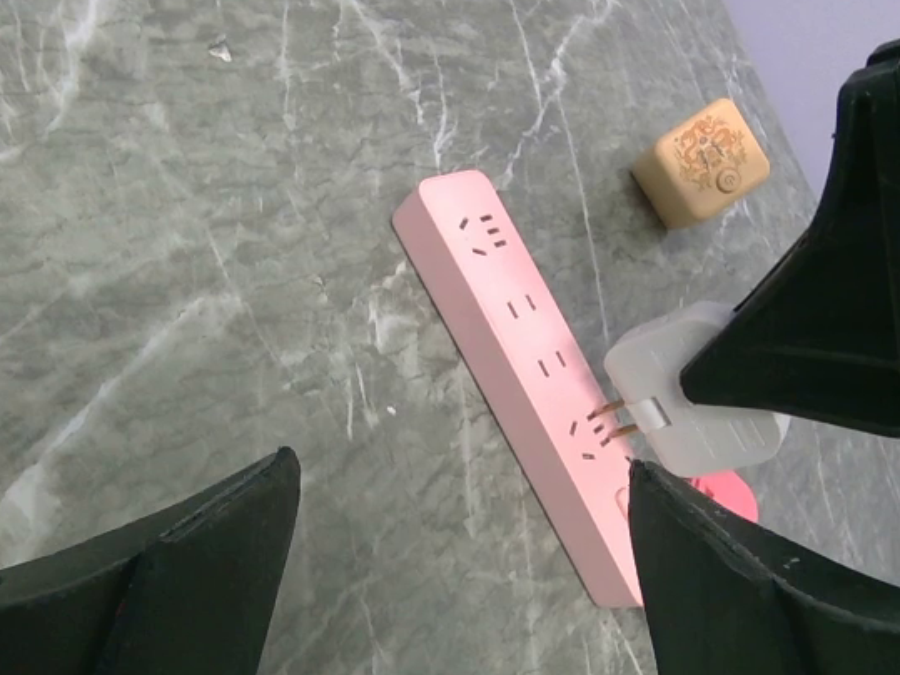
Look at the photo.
Viewed from the camera, which direction does the tan cube @ (702, 167) move if it trades places with the long pale-pink plastic power strip: left or right? Answer in JSON.
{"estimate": "left"}
To separate the long pale-pink plastic power strip from the tan cube @ (702, 167) by inserting the gripper between them, on which side of the tan cube @ (702, 167) does it enter in the image, left or right? Answer in JSON.
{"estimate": "left"}
